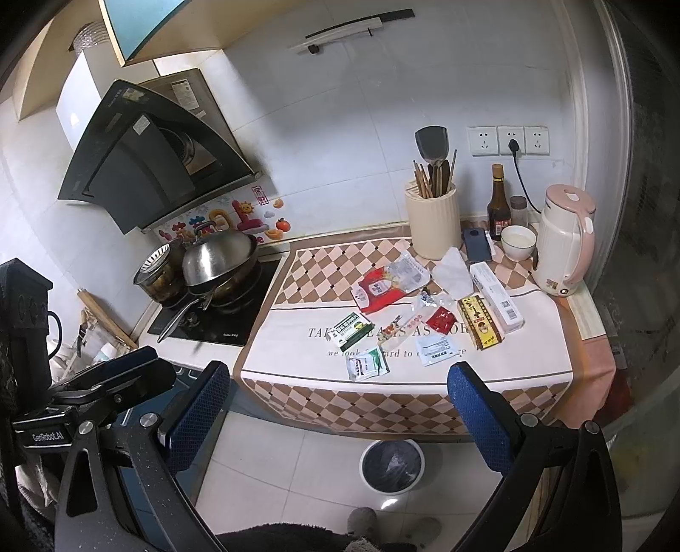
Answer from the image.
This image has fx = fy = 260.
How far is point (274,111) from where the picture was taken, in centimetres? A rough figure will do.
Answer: 63 cm.
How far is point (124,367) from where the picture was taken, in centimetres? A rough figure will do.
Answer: 16 cm.
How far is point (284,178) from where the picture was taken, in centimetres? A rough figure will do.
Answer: 81 cm.
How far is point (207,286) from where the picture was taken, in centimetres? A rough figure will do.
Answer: 73 cm.
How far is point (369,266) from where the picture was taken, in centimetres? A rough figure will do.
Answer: 80 cm.
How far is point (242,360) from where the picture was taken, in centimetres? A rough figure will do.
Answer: 69 cm.
